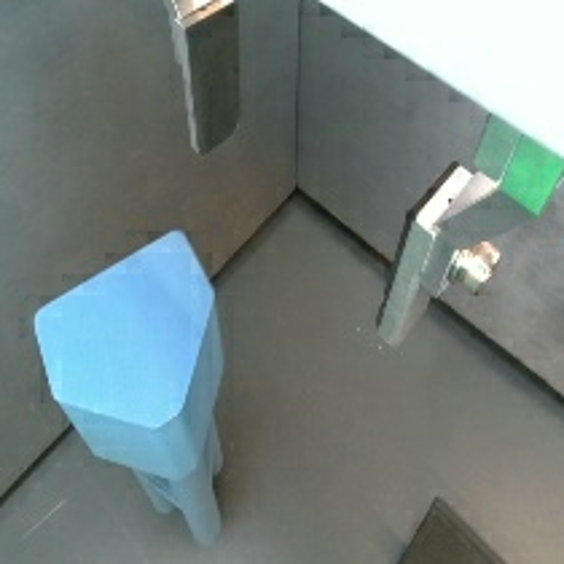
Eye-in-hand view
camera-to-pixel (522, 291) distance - 31.1 cm
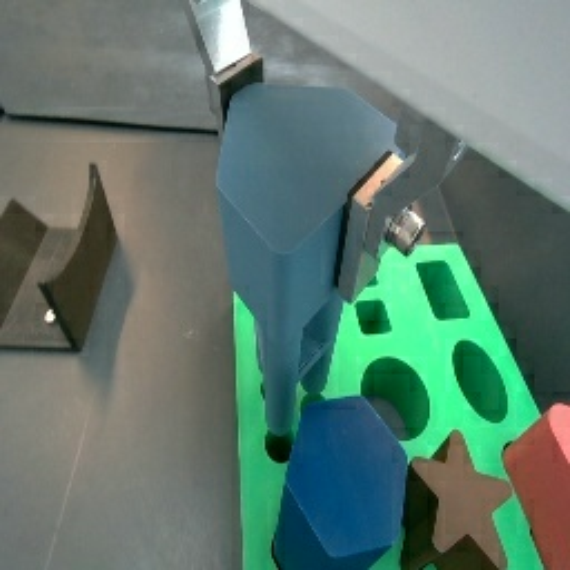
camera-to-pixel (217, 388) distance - 31.4 cm
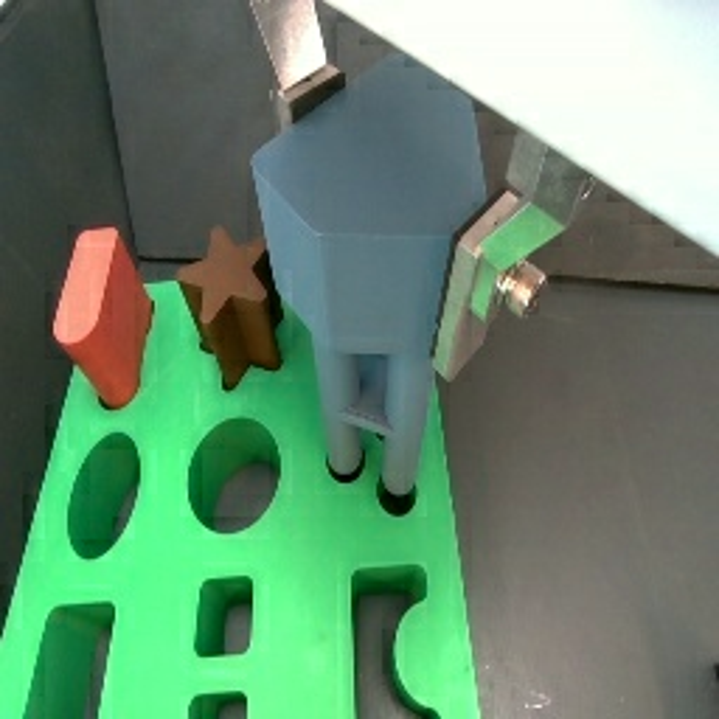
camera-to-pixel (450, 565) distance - 22.3 cm
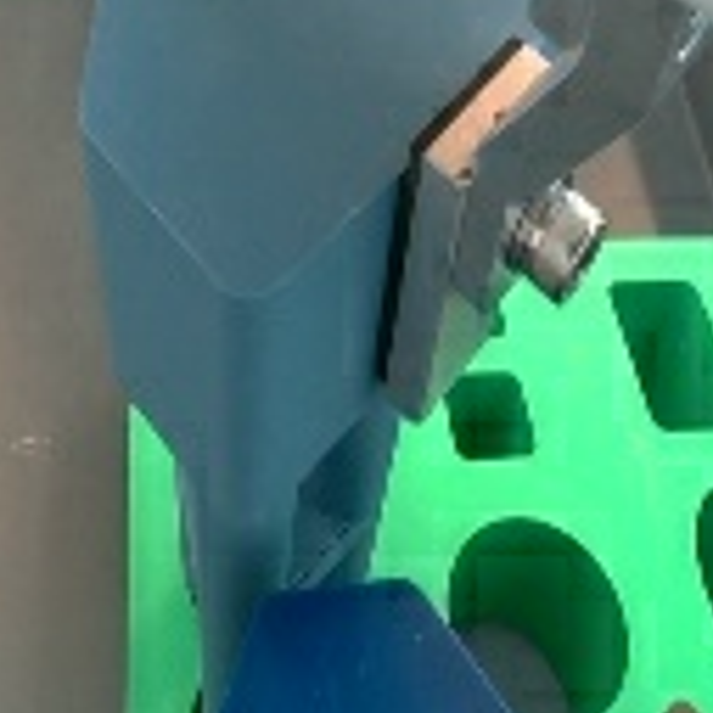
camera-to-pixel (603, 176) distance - 44.9 cm
